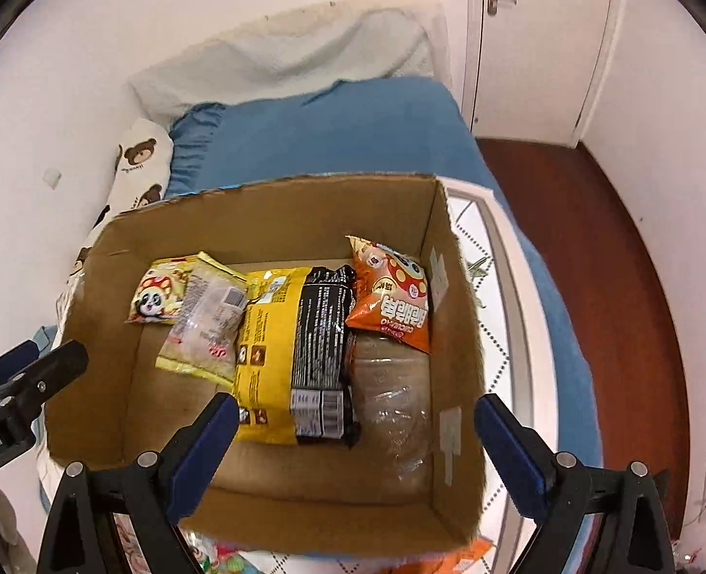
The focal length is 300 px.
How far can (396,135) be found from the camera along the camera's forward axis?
88.1 cm

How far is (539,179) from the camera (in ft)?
4.318

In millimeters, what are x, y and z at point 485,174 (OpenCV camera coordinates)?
(378, -332, 765)

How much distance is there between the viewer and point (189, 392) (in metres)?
0.238

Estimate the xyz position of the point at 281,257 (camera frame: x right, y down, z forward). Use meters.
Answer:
(-0.072, -0.030, 0.294)

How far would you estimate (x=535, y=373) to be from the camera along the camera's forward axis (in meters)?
0.205

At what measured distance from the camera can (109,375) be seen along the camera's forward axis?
0.214m

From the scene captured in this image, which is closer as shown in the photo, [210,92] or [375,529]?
[375,529]

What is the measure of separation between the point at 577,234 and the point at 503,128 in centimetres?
75.6

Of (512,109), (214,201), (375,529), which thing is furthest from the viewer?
(512,109)

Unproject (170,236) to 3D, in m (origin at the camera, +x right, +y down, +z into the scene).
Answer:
(-0.181, -0.054, 0.254)

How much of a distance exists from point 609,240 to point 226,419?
172.1cm

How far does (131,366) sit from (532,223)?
148.1cm

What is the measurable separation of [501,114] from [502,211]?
1.490 meters

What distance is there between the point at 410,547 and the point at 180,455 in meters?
0.119

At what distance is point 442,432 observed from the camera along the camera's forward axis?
0.602 feet

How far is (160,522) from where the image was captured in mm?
38

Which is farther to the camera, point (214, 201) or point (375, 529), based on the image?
point (214, 201)

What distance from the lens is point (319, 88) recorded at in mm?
1109

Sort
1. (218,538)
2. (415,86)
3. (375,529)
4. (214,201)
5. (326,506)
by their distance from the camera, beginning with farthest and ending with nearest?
1. (415,86)
2. (214,201)
3. (326,506)
4. (375,529)
5. (218,538)

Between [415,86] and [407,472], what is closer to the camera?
[407,472]

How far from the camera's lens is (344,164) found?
85.2cm

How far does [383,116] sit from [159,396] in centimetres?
104.3
